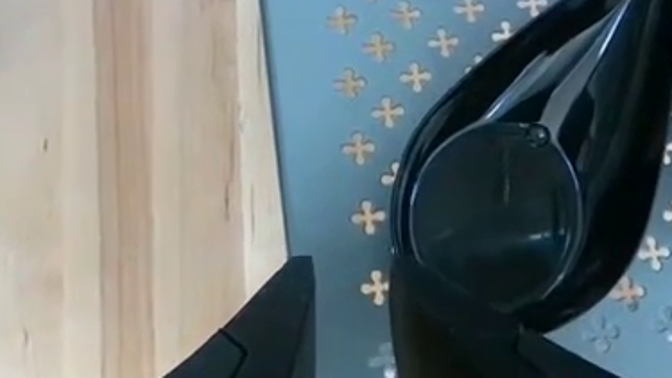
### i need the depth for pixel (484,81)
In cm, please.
12.6 centimeters

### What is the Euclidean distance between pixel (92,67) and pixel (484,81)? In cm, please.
23.1 centimeters

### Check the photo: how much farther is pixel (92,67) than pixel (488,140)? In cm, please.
16.6 centimeters

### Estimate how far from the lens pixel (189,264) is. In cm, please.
27.7 centimeters

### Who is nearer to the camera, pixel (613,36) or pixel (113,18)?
Pixel (613,36)

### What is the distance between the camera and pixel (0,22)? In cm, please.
29.2 centimeters

